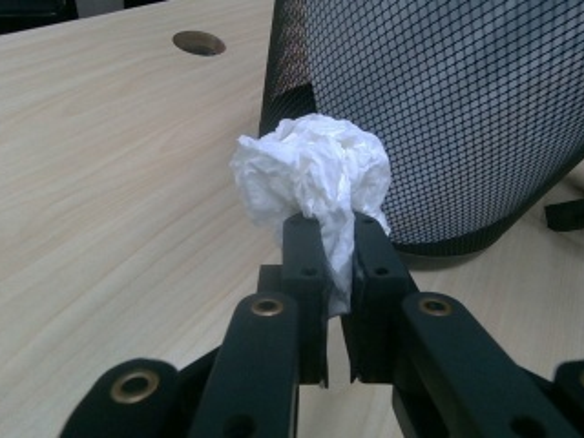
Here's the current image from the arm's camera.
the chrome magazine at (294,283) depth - no chrome magazine in view
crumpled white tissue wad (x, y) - (314,179)
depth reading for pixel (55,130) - 25 centimeters
